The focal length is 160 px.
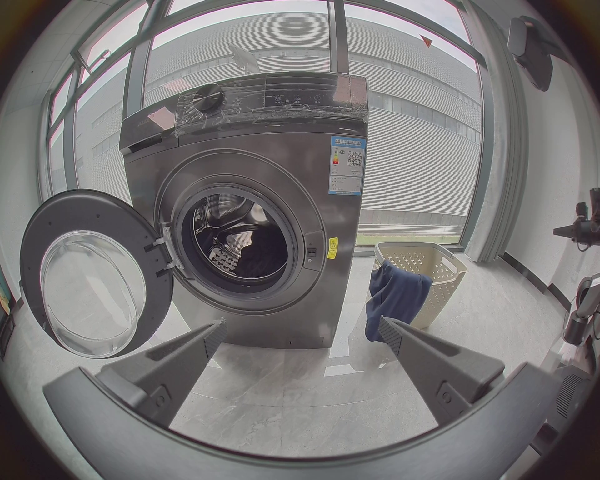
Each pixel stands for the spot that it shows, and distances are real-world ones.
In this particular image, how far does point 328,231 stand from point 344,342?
0.54m

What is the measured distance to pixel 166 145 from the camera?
252 mm

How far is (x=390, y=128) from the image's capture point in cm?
87.9

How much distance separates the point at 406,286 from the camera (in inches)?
17.36

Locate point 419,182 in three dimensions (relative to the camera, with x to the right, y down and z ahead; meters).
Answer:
(0.932, -0.450, 1.038)

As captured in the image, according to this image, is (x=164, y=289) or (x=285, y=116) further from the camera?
(x=164, y=289)

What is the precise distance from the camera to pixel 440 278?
612 mm

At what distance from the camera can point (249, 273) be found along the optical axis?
1.834ft

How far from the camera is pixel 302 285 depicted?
41.9 centimetres

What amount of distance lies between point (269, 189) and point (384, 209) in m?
1.10

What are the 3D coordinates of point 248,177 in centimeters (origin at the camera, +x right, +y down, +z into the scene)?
(-10.1, -12.5, 30.3)

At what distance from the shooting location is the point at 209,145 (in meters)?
0.26

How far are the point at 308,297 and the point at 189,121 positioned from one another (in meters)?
0.50

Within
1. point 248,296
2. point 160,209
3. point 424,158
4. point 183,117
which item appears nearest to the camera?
point 183,117

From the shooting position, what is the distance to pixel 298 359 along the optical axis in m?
0.55

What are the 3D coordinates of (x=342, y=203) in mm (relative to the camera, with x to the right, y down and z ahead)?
(86, -72, 316)

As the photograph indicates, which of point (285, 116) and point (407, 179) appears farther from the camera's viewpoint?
point (407, 179)

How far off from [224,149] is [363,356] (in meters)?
0.80

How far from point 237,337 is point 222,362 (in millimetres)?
126

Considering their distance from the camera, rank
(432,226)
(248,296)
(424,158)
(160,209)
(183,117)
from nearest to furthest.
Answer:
1. (183,117)
2. (160,209)
3. (248,296)
4. (424,158)
5. (432,226)

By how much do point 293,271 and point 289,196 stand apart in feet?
0.61

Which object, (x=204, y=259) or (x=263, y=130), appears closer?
(x=263, y=130)

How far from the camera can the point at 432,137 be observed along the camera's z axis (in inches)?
34.44
